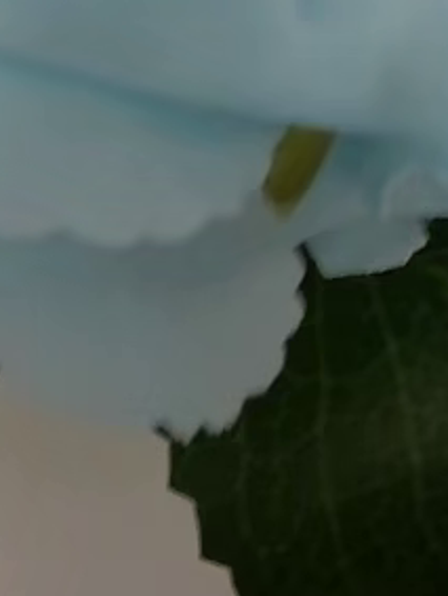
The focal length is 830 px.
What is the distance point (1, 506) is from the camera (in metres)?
0.20

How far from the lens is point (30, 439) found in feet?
0.64

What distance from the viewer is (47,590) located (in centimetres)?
22.2

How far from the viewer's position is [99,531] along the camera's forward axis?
0.21 m

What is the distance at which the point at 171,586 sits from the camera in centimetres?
22.6

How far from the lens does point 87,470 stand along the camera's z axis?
0.661 ft
